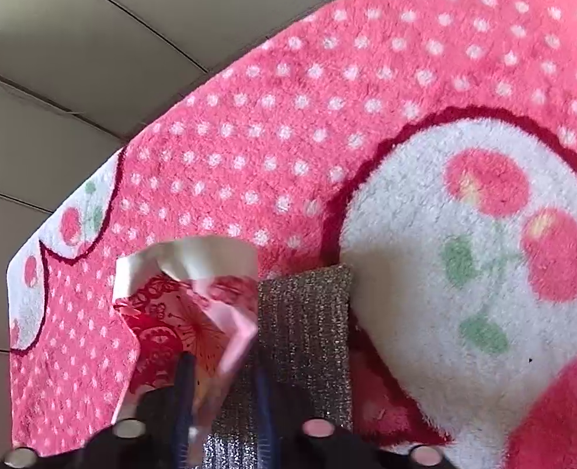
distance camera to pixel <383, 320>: 4.9 in
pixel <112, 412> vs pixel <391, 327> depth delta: 2.0 in
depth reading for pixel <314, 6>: 31.9 in
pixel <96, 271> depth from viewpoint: 8.6 in
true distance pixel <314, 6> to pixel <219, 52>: 11.3 in
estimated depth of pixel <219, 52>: 34.9 in
